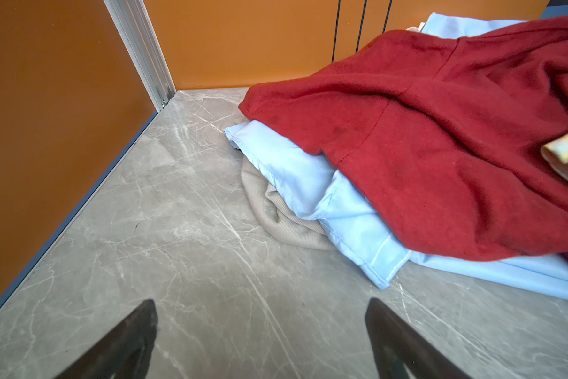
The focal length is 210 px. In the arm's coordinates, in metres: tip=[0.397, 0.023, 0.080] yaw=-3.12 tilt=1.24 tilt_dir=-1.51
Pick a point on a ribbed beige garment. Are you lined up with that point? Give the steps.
Ribbed beige garment: at (298, 232)
Going straight down, the gripper lands at: (270, 346)
Error right in the picture ~ 0.027 m
Error up in the picture ~ 0.069 m
Picture right, in the arm's axes = (cos(yaw), sin(yaw)) = (cos(-3.12), sin(-3.12)) = (-1.000, -0.022)
Picture up, in the arm's axes = (-sin(yaw), cos(yaw)) = (0.022, -1.000)
Move = error right * picture right + error up * picture up = 0.027 * (-1.000, -0.022) + 0.069 * (0.022, -1.000) = (-0.025, -0.070) m
Goal = tip + move = (0.397, 0.023) + (-0.025, -0.070) = (0.372, -0.047) m
Distance to move = sqrt((-0.025)**2 + (-0.070)**2) = 0.074 m
Lined up (within 0.02 m)? 0.074 >= 0.02, so no
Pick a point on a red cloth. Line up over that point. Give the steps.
Red cloth: at (432, 116)
Going straight down, the gripper lands at: (270, 346)
Error right in the picture ~ 0.137 m
Error up in the picture ~ 0.125 m
Picture right, in the arm's axes = (cos(yaw), sin(yaw)) = (cos(-3.12), sin(-3.12)) = (-1.000, -0.022)
Picture up, in the arm's axes = (-sin(yaw), cos(yaw)) = (0.022, -1.000)
Move = error right * picture right + error up * picture up = 0.137 * (-1.000, -0.022) + 0.125 * (0.022, -1.000) = (-0.134, -0.128) m
Goal = tip + move = (0.397, 0.023) + (-0.134, -0.128) = (0.263, -0.105) m
Distance to move = sqrt((-0.134)**2 + (-0.128)**2) = 0.185 m
Lined up already (within 0.02 m)? 0.185 >= 0.02, so no
